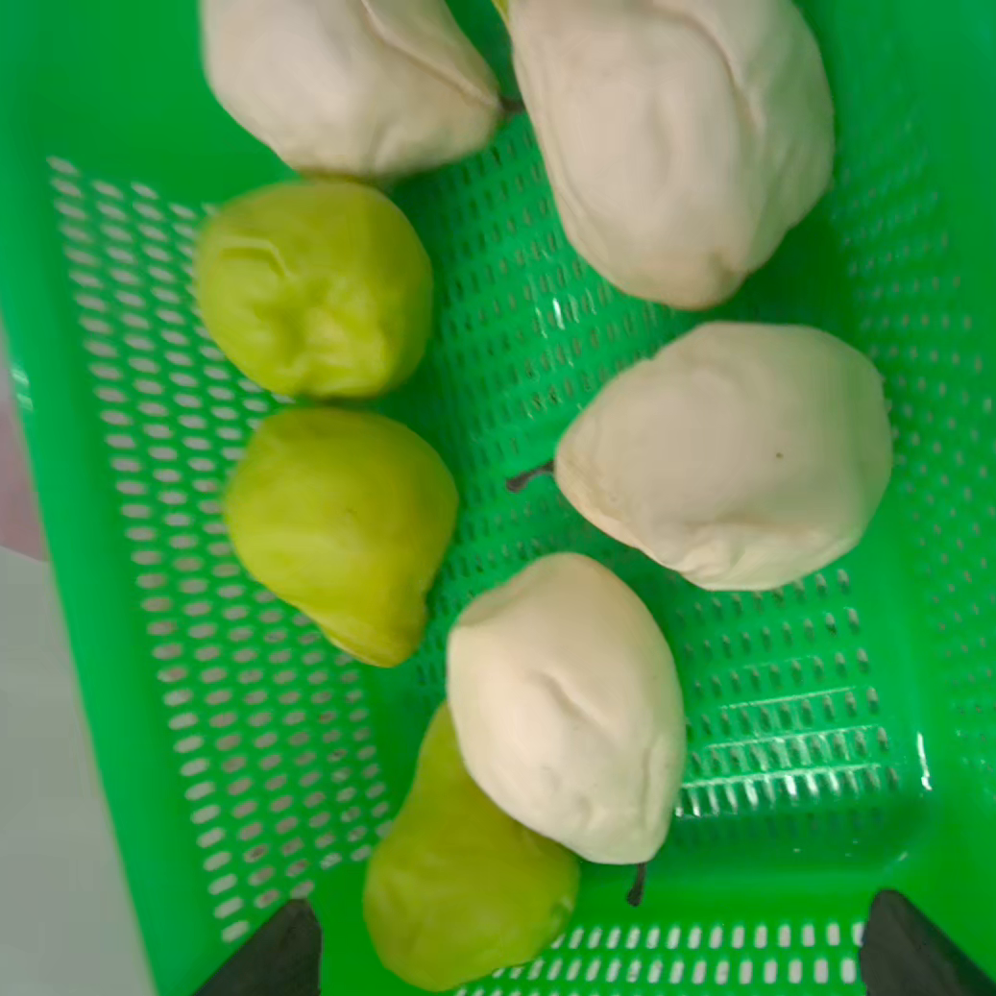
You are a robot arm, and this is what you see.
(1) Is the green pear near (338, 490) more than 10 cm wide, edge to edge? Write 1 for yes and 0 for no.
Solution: 0
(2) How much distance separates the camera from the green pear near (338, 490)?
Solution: approx. 19.6 cm
